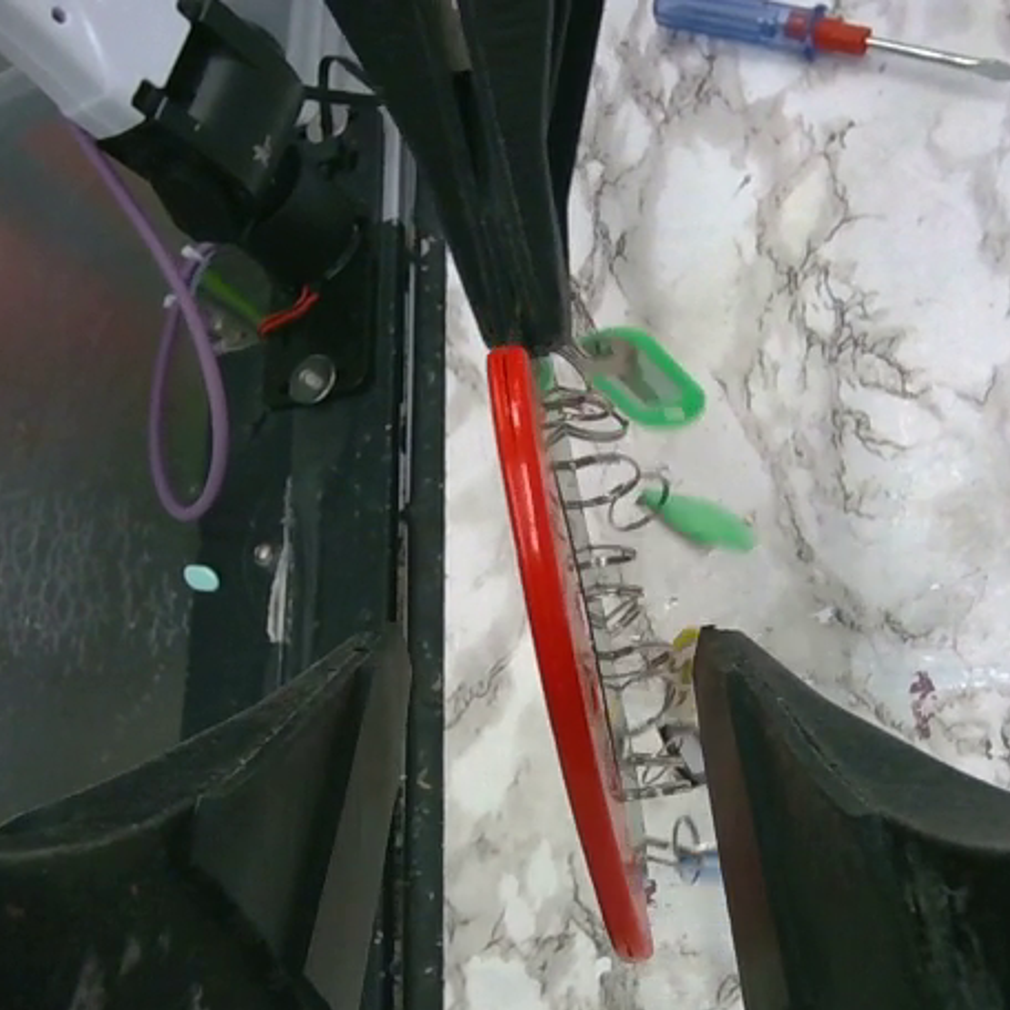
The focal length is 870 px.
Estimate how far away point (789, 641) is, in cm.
35.6
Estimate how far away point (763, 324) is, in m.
0.401
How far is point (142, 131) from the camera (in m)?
0.376
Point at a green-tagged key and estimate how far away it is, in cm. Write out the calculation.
Position in the image: (712, 526)
Edge pixels: (642, 491), (751, 546)
Apparent span = √((751 - 642)² + (546 - 491)²) = 122 px
Real span ≈ 5.6 cm
Depth = focal length · real span / apparent span = 870 · 5.6 / 122 = 39.9 cm
